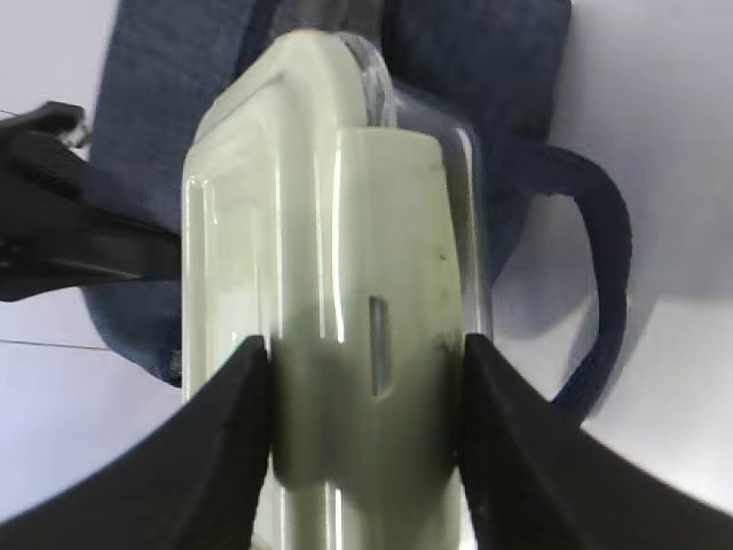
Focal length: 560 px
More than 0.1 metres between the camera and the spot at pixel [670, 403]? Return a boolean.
true
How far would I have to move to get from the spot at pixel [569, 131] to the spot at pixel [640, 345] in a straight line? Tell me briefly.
roughly 0.113 metres
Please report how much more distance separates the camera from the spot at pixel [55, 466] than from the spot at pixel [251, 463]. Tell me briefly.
0.897 metres farther.
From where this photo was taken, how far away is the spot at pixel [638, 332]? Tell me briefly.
Looks like 0.234 metres.
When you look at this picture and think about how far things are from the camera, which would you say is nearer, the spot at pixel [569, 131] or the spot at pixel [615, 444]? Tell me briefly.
Looks like the spot at pixel [615, 444].
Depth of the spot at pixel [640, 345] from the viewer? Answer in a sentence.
The spot at pixel [640, 345] sits about 0.231 metres away.
